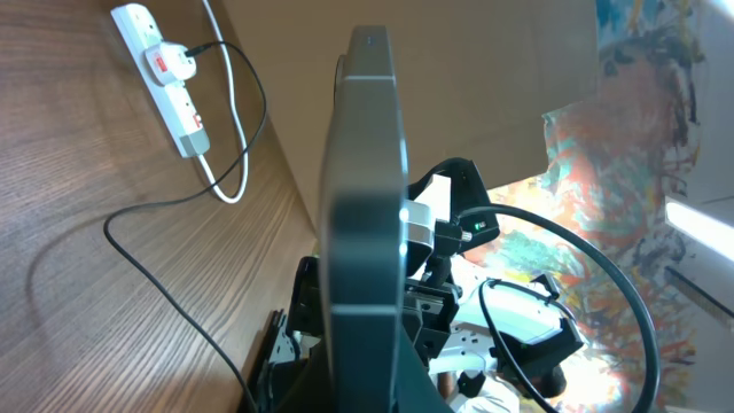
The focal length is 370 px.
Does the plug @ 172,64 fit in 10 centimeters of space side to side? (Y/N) Y.
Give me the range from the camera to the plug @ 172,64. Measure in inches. The plug @ 172,64 sits about 18.6 inches away.
